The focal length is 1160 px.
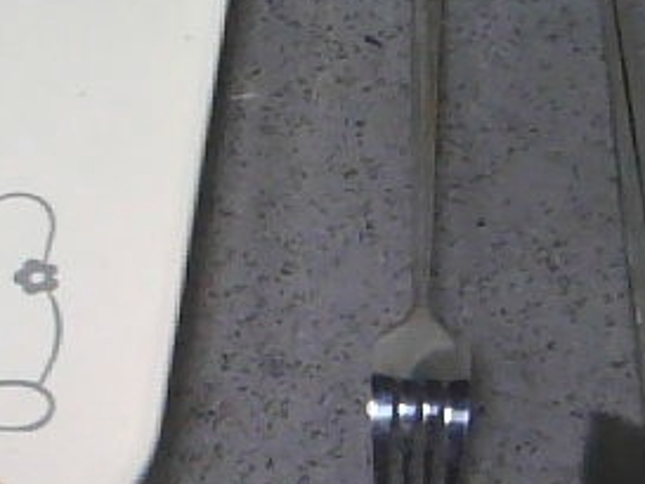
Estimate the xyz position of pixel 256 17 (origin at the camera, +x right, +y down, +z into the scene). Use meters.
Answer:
(-0.021, -0.070, 0.363)

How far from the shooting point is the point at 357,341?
11.75 inches

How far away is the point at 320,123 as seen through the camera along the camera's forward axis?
338mm

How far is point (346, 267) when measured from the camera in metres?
0.311

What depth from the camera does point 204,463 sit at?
279 millimetres

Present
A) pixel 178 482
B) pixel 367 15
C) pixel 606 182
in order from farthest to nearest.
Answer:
1. pixel 367 15
2. pixel 606 182
3. pixel 178 482

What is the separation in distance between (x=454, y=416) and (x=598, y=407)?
3.6 cm

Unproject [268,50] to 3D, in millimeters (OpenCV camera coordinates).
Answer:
(-17, -59, 355)

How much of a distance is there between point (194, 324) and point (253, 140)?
0.206 feet

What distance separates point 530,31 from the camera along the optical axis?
35.9 cm

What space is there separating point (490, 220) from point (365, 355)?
0.054 metres

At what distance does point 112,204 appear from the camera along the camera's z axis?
31.9cm

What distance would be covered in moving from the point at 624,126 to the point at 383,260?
0.270 feet

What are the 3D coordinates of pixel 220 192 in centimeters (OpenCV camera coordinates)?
(-2.9, -1.4, 32.4)

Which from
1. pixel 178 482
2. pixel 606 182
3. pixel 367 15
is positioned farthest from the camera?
pixel 367 15

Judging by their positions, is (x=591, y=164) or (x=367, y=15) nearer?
(x=591, y=164)

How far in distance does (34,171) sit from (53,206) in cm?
1.4

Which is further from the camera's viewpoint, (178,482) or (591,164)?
(591,164)

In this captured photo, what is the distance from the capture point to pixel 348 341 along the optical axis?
0.979 feet

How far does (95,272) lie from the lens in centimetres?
30.6

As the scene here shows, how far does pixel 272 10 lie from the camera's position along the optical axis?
364 millimetres

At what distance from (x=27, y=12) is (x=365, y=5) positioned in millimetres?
106
